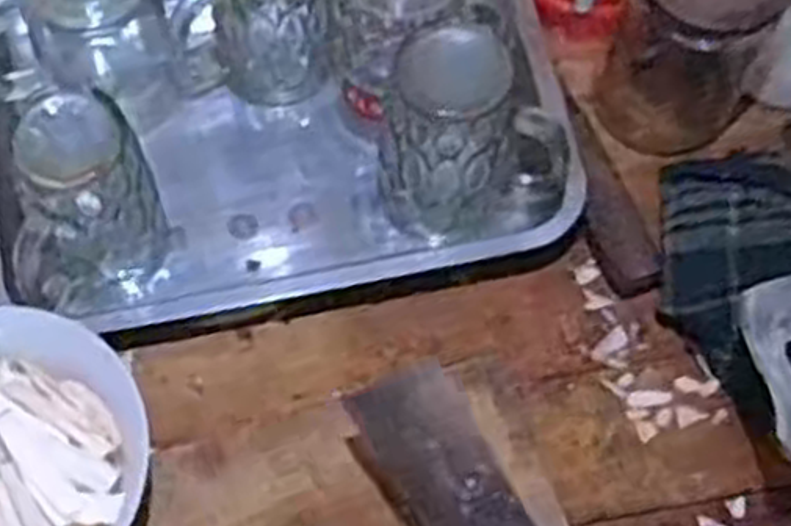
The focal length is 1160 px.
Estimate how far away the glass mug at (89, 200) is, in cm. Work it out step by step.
Endpoints: (86, 89), (86, 312)
Actual size ~ 12.5 cm
Size in pixels = 312 - 89 = 223 px
Depth = focal length * actual size / size in pixels = 1160 * 12.5 / 223 = 65.0 cm
